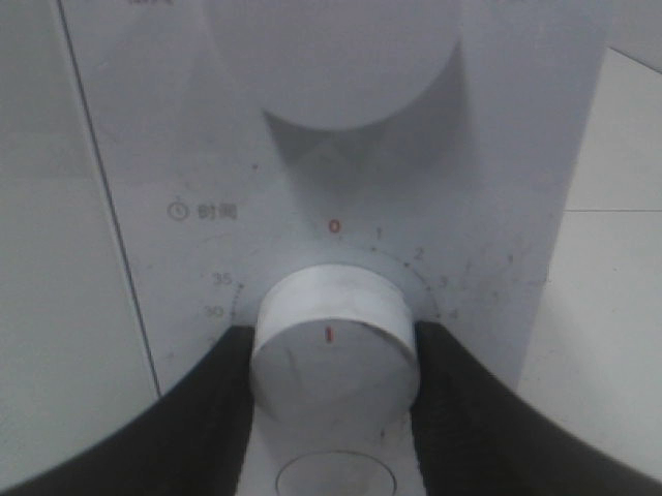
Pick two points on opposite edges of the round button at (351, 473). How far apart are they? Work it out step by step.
Actual size ≈ 3.2 cm
Edge pixels: (279, 473), (391, 473)
Apparent size = 391 − 279 = 112 px
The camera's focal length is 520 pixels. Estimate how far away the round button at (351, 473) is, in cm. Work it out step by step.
Distance from the camera = focal length × actual size / apparent size = 520 × 3.2 / 112 = 14.9 cm
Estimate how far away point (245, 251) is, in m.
0.113
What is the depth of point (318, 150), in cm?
10.0
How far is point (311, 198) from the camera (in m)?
0.106
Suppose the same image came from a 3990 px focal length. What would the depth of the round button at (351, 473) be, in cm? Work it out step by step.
Distance from the camera = focal length × actual size / apparent size = 3990 × 3.2 / 112 = 114.0 cm
